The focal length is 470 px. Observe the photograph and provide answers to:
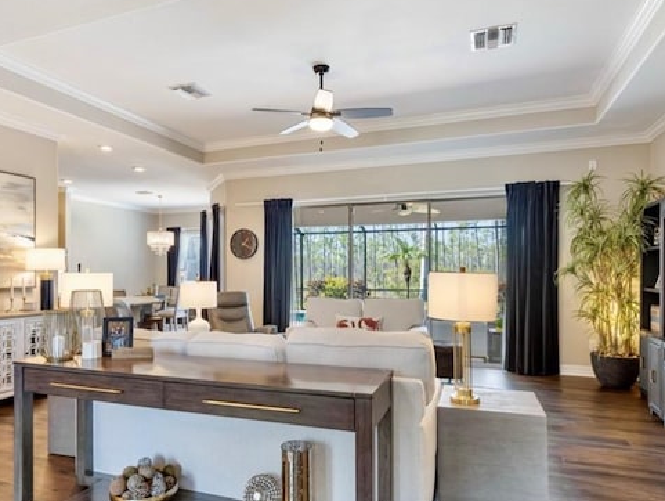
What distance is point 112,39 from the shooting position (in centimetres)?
348

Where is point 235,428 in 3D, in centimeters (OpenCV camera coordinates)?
(-48, 87, 223)

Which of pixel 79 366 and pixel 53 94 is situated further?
pixel 53 94

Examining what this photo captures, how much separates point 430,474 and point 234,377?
109 centimetres

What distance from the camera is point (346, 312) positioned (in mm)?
5526

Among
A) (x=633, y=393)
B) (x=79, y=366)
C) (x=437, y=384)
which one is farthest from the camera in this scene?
(x=633, y=393)

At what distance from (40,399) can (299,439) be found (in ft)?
11.5

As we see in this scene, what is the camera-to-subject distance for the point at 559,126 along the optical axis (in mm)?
5107

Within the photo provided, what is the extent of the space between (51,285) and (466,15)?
4.69 metres

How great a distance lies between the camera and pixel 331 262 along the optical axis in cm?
698

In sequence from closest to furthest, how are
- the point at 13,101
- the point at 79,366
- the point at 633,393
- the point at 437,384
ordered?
the point at 79,366
the point at 437,384
the point at 13,101
the point at 633,393

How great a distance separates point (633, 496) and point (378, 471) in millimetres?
1631

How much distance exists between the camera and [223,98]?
474 centimetres

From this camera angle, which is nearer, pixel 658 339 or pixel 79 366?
pixel 79 366

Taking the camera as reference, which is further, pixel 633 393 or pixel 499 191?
pixel 499 191

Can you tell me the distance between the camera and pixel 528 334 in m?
5.70

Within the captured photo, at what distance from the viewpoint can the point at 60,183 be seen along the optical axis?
25.5 ft

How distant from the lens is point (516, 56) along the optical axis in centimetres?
400

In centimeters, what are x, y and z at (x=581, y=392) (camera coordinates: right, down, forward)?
(250, 144, 484)

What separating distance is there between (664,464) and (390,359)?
2.29 m

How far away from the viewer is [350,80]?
4.39 m

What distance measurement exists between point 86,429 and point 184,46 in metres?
2.85

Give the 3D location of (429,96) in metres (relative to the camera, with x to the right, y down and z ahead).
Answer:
(0.96, -1.54, 4.83)
